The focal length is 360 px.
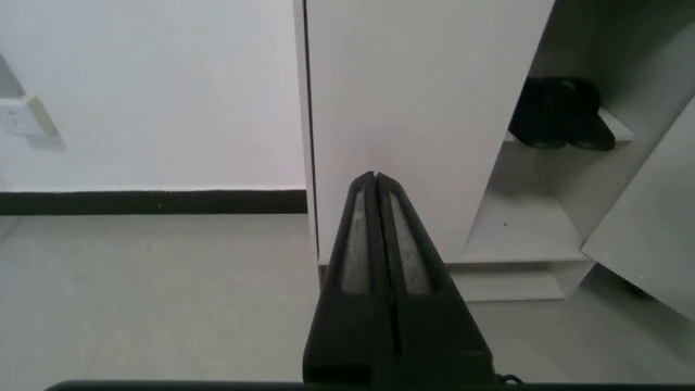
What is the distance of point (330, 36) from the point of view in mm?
345

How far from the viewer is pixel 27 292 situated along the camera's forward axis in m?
0.707

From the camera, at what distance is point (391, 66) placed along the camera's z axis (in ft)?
1.214

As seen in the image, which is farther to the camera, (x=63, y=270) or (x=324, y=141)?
(x=63, y=270)

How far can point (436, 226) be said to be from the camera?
0.537 metres

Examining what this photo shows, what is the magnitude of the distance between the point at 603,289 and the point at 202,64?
909 mm

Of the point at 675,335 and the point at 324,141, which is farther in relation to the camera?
the point at 675,335

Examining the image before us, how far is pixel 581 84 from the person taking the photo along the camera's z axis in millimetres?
563

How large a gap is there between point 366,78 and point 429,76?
0.224 ft

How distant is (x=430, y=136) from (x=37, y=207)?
0.913 meters

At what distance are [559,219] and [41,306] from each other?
101.8 centimetres

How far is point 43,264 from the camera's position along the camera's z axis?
0.752m

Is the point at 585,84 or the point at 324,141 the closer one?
the point at 324,141

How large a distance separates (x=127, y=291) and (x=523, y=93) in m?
0.821

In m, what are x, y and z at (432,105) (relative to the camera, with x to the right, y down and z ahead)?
(0.099, -0.105, 0.404)

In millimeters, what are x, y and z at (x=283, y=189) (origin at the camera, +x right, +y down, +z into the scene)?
(-141, -19, 811)

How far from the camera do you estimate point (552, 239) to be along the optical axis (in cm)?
64.7

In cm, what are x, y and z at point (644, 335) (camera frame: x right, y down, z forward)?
(56.8, 26.2, 66.6)

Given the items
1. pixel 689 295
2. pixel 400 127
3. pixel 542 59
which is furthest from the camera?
pixel 542 59

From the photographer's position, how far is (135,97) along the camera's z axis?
66.3 centimetres

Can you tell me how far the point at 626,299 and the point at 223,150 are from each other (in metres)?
0.890

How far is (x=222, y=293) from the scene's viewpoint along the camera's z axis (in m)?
0.707

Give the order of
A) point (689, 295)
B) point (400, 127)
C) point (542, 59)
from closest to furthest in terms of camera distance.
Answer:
point (400, 127) → point (689, 295) → point (542, 59)
